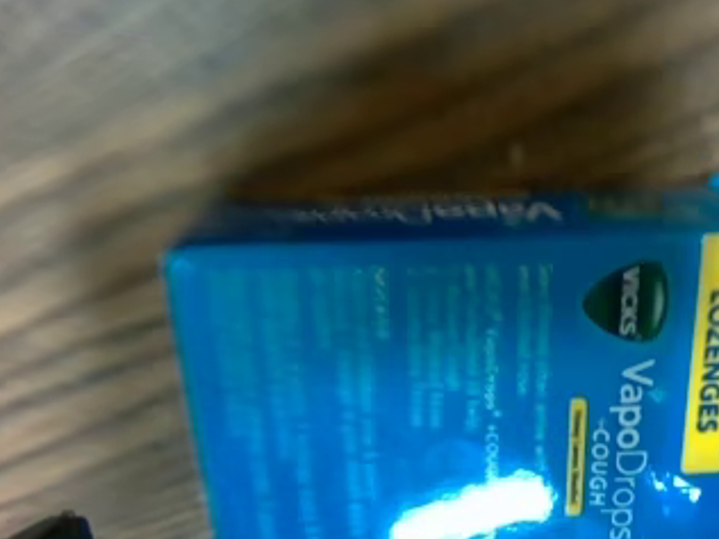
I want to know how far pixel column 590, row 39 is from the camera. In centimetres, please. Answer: 11.0 centimetres.
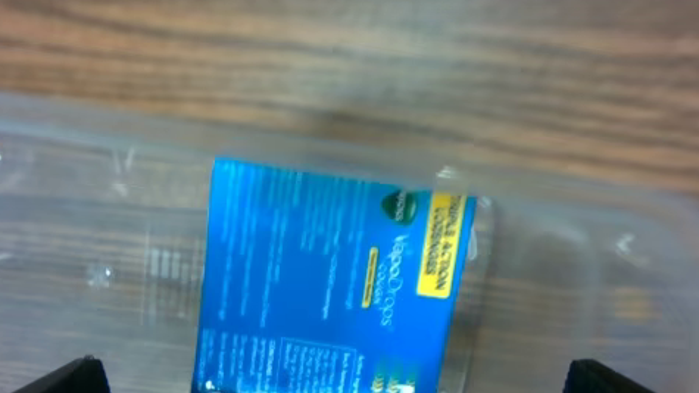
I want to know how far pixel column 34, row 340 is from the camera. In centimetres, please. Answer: 18.7 centimetres.
